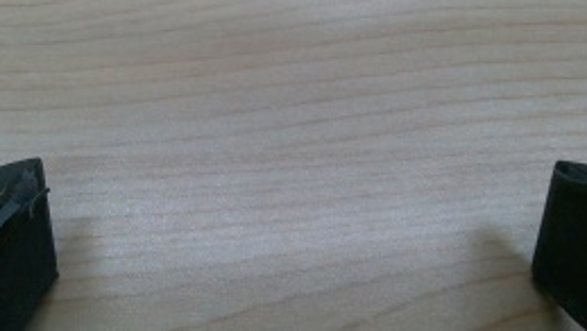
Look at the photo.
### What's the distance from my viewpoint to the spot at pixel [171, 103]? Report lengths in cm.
I'd estimate 12 cm.

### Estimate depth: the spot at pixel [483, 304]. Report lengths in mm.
Somewhere near 103 mm.

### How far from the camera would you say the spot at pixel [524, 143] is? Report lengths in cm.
Maybe 12 cm.

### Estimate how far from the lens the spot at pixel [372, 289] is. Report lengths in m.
Somewhere near 0.10 m.

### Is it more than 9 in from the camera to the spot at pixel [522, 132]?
no

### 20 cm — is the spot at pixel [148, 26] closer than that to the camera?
yes

